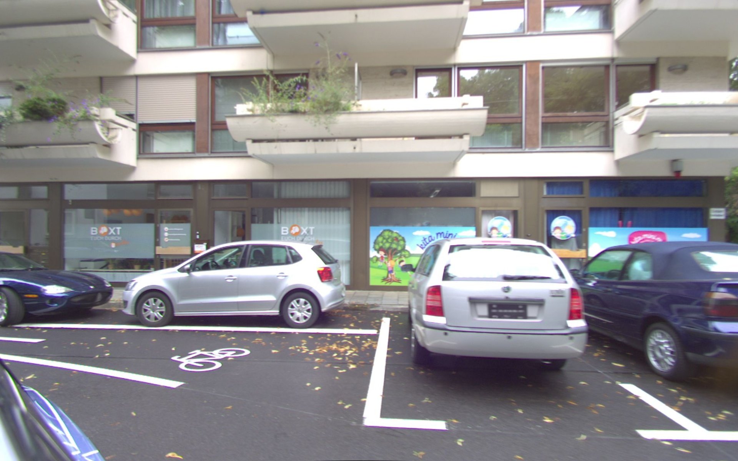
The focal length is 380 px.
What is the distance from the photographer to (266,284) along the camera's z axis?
623 cm

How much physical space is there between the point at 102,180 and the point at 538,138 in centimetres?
1126

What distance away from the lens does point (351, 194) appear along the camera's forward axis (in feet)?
32.2

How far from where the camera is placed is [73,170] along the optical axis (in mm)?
10358

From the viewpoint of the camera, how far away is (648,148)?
7.81m

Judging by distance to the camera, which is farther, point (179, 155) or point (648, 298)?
point (179, 155)

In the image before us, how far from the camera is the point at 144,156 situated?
10218 millimetres

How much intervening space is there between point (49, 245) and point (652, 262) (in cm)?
1338

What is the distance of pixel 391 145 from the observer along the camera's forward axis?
8113mm

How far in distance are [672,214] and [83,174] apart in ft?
49.0

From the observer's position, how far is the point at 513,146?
932 centimetres

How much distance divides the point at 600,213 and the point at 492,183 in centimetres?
262

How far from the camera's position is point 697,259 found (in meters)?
3.99

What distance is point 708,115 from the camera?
7.23m

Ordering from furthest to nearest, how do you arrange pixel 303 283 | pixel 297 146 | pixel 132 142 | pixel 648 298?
pixel 132 142
pixel 297 146
pixel 303 283
pixel 648 298

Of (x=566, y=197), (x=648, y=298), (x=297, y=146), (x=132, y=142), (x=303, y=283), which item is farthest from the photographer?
(x=132, y=142)

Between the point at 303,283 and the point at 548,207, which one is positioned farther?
the point at 548,207

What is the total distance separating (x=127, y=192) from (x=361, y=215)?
8514mm

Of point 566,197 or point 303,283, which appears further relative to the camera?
point 566,197

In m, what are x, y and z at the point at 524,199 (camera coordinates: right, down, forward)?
(3.92, -0.69, 9.30)

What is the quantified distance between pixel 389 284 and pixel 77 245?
8.80 metres

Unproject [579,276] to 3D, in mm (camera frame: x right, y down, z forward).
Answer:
(1988, 417, 3520)

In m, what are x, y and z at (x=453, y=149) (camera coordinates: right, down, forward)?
(1.89, -1.62, 8.02)
